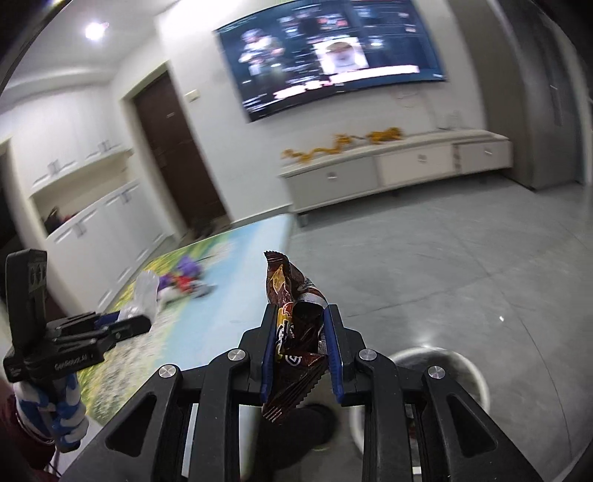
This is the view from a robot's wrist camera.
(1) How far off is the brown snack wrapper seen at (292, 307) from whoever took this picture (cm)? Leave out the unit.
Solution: 11.5
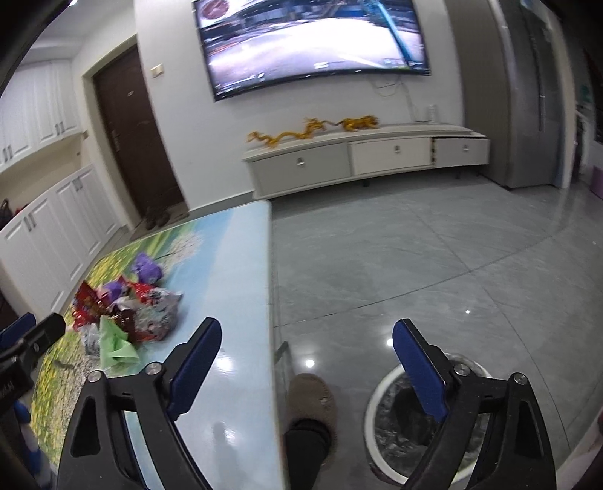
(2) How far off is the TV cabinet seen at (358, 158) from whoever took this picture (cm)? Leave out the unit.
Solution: 109.3
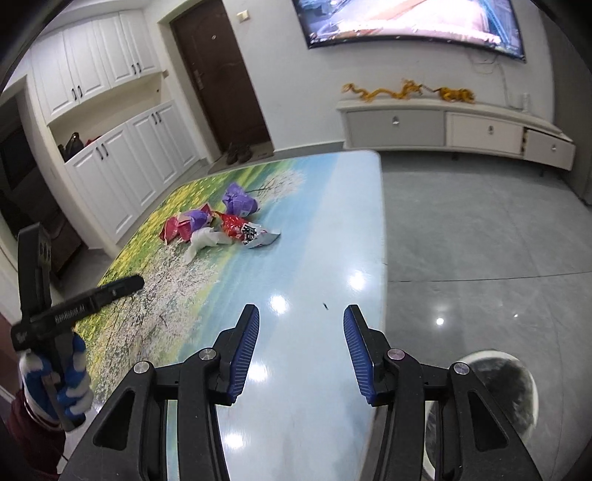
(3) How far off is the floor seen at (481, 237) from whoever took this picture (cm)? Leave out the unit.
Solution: 73.2
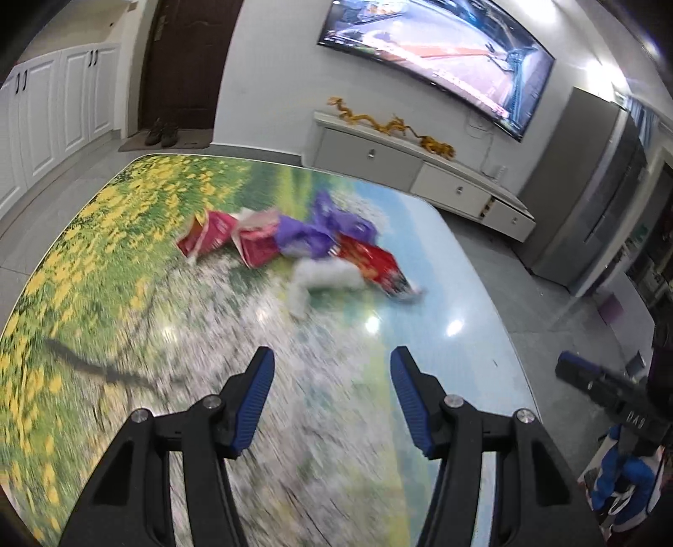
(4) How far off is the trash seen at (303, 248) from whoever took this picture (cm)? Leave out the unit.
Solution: 22.3
